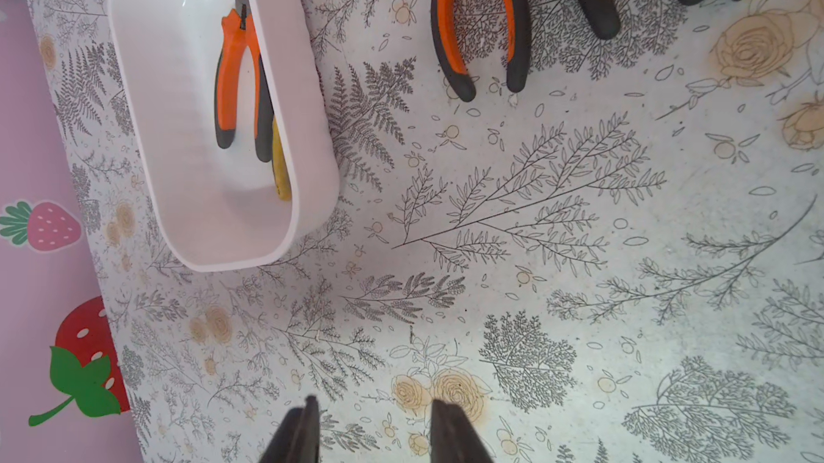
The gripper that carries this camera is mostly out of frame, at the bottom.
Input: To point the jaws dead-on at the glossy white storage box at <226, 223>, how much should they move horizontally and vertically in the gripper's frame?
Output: Left 132 millimeters, then down 94 millimeters
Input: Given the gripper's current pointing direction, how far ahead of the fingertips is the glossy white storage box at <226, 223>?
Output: Approximately 257 millimeters
